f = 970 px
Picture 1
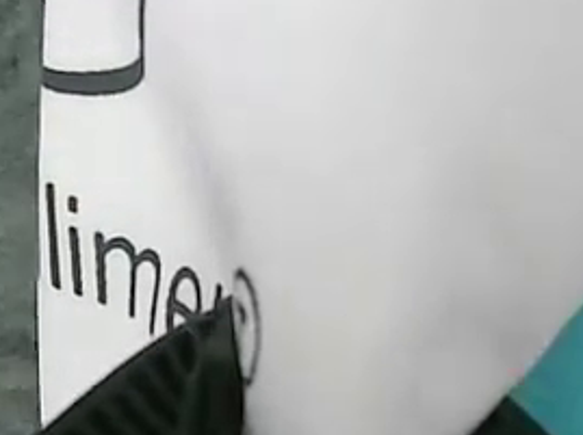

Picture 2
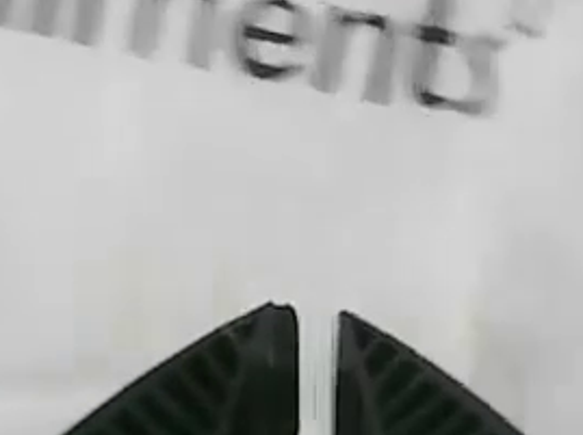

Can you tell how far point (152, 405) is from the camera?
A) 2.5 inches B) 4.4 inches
B
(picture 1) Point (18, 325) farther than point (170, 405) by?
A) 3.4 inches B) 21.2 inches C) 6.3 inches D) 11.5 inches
C
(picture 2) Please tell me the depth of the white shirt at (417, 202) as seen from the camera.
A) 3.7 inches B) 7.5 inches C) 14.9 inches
B
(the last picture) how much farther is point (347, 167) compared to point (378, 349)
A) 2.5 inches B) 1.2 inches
A
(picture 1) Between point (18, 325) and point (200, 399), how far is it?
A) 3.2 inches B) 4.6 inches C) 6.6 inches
C
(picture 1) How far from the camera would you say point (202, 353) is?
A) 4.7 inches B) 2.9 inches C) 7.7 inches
A
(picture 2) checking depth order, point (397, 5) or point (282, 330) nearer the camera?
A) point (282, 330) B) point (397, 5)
A
